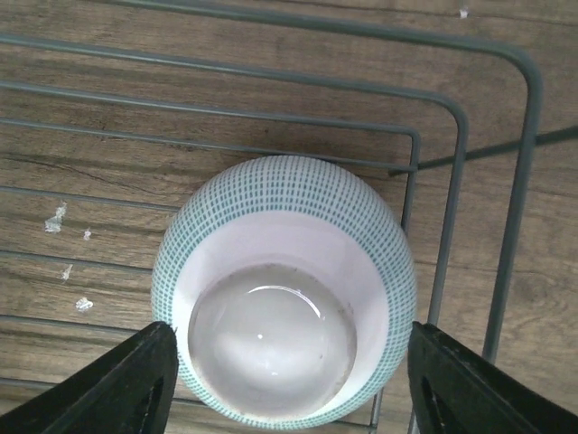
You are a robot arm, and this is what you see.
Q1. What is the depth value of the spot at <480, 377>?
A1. 6.2 cm

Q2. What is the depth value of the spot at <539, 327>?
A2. 18.2 cm

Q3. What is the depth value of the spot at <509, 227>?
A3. 9.7 cm

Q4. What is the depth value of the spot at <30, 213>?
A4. 17.7 cm

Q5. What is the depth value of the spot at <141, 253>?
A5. 17.8 cm

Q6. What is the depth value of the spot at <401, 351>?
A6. 11.6 cm

